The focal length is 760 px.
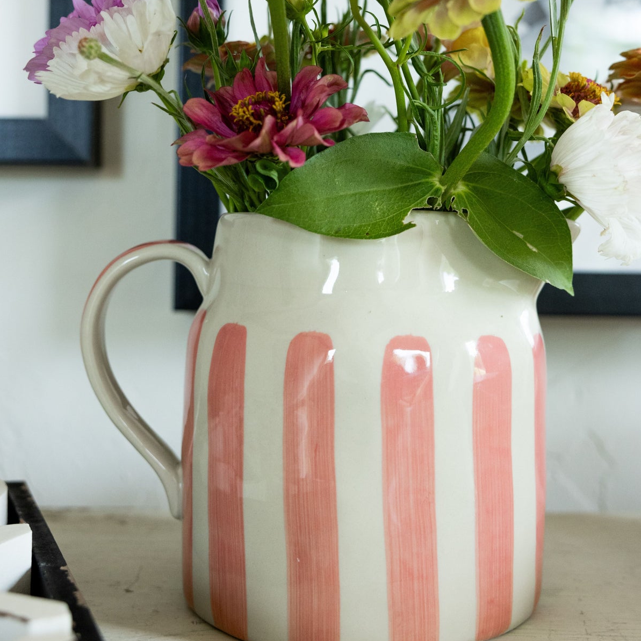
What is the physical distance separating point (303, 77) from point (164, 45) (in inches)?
2.6

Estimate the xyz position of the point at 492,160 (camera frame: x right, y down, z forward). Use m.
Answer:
(0.08, -0.07, 0.33)

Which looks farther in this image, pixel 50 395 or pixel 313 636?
pixel 50 395

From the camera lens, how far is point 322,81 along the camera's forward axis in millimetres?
315

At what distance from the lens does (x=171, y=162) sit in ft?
1.87

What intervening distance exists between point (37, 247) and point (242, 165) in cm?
29

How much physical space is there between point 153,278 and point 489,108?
0.95 ft

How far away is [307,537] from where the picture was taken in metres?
0.33

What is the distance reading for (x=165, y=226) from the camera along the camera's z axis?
0.58 m

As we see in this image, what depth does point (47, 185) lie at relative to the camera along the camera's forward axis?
568mm

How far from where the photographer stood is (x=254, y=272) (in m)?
0.34

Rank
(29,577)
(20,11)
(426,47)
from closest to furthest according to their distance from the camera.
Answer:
(29,577), (426,47), (20,11)

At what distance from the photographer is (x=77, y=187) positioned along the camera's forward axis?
570 mm

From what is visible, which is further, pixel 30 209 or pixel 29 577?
pixel 30 209

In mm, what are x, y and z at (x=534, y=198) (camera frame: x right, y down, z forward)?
(94, -54, 334)

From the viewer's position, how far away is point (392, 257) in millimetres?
328

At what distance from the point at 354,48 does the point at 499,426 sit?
181 mm

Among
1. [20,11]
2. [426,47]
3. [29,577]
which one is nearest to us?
[29,577]

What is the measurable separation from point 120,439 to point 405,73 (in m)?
0.38

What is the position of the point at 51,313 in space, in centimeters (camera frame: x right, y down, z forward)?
(-20, -1, 58)

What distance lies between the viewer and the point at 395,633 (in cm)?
34

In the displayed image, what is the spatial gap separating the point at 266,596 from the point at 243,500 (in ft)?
0.14

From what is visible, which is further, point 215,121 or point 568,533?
point 568,533
